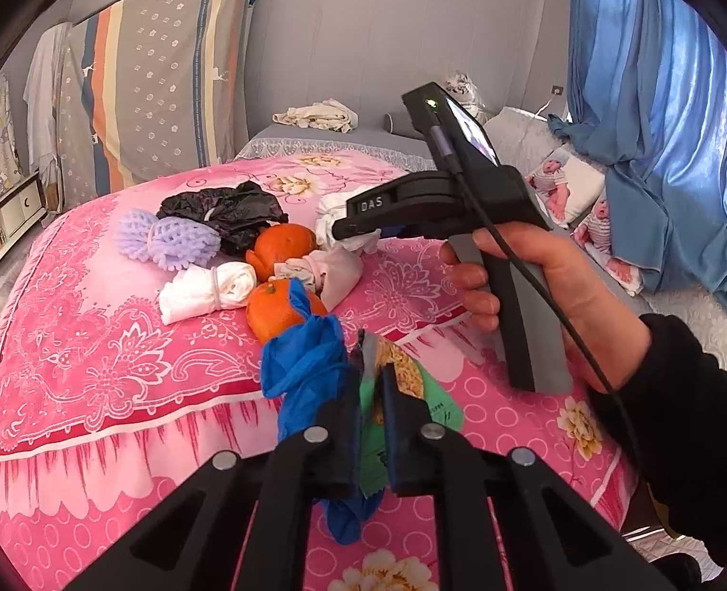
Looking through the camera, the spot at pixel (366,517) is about 4.1 inches away.
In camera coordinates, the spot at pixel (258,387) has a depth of 6.4 inches.
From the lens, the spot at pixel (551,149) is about 50.3 inches away.
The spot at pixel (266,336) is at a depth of 7.0 inches.
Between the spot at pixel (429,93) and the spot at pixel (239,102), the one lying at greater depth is the spot at pixel (239,102).
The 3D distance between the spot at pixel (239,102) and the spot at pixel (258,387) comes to 76.2 inches.
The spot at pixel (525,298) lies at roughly 6.0 inches from the camera.
